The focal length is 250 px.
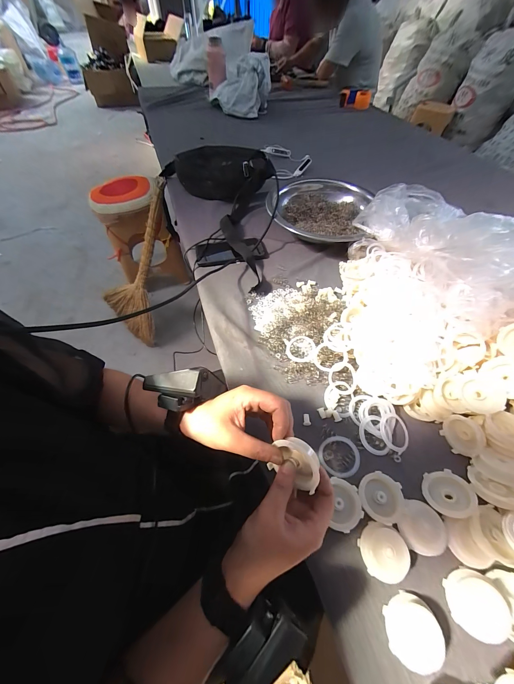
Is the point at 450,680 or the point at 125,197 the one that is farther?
the point at 125,197

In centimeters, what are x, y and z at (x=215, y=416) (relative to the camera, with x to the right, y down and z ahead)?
(-4.1, 7.5, 24.9)

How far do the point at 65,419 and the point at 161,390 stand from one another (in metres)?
0.10

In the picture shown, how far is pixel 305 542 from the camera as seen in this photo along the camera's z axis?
0.693ft

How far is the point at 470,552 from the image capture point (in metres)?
0.28

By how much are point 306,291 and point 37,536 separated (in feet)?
1.68

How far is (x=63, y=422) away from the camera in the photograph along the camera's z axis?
0.824ft

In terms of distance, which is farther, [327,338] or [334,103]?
[334,103]

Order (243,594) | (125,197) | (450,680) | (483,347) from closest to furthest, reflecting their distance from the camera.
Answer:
(243,594) → (450,680) → (483,347) → (125,197)

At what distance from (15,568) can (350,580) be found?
33.3cm

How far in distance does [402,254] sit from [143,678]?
0.64m

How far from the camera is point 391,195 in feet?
1.76

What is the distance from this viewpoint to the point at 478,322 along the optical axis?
1.296 feet

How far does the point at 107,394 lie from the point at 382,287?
49.3 cm

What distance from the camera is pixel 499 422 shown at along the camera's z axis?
13.39 inches

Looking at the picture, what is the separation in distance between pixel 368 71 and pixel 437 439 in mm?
2536

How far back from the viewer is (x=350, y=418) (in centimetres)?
37.9

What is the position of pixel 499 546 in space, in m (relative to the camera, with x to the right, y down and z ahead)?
(0.270, 0.229, 0.276)

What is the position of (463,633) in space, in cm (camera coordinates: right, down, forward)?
(21.5, 30.4, 25.7)

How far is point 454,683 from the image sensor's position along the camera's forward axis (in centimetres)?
23.7

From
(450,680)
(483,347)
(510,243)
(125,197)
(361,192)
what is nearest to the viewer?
(450,680)

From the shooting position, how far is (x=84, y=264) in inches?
66.69

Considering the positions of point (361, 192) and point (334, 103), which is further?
point (334, 103)
